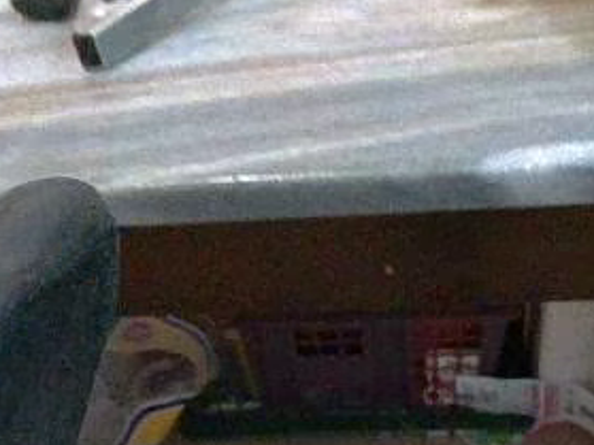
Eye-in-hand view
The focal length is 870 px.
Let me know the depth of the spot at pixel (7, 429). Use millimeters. 71
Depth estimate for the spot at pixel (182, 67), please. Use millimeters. 339
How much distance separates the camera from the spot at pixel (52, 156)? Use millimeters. 304
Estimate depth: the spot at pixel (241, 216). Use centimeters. 27.8
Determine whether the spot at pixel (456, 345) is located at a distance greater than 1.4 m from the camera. Nope.
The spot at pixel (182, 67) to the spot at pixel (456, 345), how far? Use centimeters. 70.0
